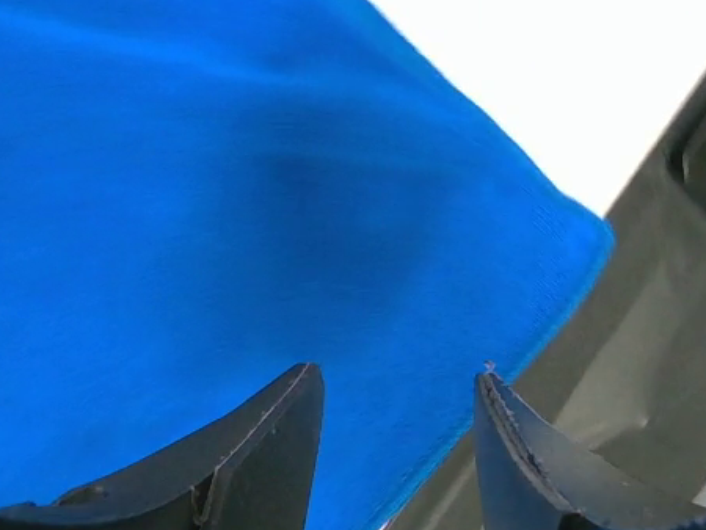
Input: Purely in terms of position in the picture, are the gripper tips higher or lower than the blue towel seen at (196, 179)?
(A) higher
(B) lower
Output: B
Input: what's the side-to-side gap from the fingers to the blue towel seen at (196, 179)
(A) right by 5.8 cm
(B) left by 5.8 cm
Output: B
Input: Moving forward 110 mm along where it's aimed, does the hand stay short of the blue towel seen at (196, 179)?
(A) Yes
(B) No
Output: B
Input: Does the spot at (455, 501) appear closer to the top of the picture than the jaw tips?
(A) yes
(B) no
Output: B
